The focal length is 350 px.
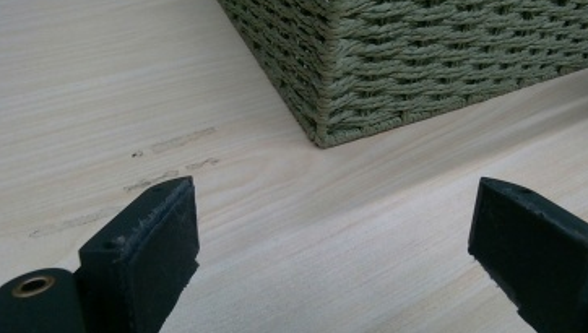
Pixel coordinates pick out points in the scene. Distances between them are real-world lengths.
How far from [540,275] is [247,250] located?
0.129 metres

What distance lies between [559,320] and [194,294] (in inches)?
5.49

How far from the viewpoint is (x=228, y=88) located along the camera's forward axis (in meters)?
0.259

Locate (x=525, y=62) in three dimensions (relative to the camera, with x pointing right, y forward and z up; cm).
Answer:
(16.5, 24.6, 7.4)

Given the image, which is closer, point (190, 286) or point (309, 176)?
point (190, 286)

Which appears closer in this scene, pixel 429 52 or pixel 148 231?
pixel 148 231

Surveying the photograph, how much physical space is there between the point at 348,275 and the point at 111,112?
0.187m

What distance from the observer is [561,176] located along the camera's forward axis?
0.696ft

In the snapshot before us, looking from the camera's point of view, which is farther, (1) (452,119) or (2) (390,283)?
(1) (452,119)

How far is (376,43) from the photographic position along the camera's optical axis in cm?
18.5

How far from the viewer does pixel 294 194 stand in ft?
0.656

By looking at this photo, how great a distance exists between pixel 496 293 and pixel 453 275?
0.020 metres

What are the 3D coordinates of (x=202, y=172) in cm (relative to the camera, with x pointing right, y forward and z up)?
(-5.4, 20.8, -0.4)

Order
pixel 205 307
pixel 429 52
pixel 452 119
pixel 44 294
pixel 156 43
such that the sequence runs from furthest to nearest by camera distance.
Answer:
pixel 156 43
pixel 452 119
pixel 429 52
pixel 205 307
pixel 44 294

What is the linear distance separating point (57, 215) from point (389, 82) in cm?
19.7

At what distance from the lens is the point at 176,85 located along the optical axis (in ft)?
0.855

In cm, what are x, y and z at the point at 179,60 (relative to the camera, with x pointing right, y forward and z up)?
(-8.9, 27.9, 8.2)

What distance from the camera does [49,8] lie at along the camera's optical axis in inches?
12.86

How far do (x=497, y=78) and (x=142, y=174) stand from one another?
0.805 ft

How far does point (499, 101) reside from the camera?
25.7 centimetres

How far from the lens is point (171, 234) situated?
8.3 centimetres

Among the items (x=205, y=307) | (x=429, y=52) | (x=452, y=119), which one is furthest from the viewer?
(x=452, y=119)

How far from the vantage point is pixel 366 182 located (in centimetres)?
20.6
